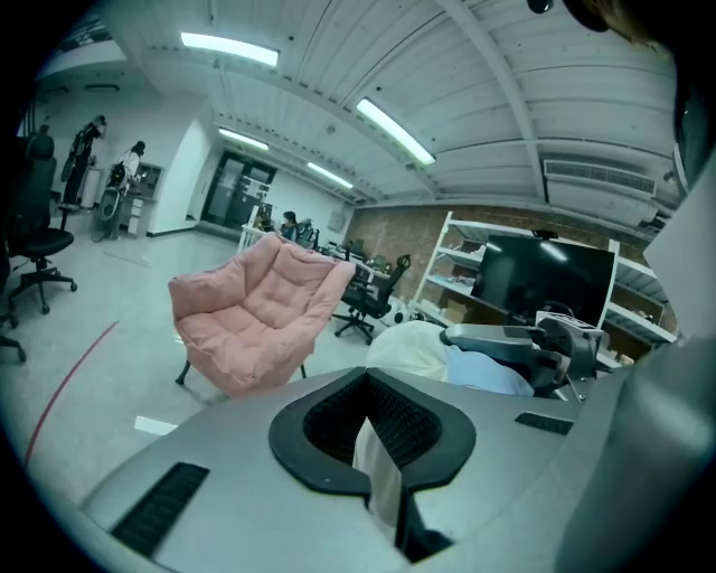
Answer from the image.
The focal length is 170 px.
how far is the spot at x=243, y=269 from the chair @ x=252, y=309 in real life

0.23m

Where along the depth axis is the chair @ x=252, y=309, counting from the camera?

0.81m

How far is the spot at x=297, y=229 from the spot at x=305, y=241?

0.25m

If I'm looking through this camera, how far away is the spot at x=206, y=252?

2.68m

